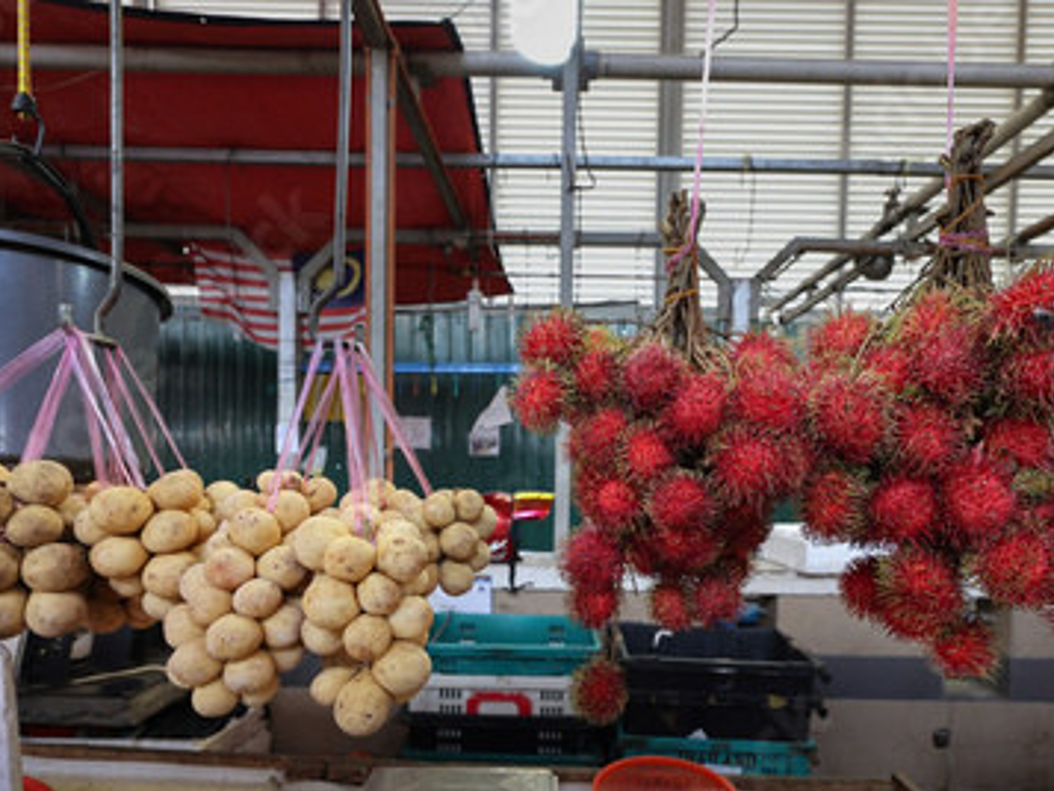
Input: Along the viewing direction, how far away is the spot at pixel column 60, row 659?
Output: It's roughly 50.1 inches from the lens.
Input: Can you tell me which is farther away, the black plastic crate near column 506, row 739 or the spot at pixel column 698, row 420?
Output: The black plastic crate near column 506, row 739 is the farther one.
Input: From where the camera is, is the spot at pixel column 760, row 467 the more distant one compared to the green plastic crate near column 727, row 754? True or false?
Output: False
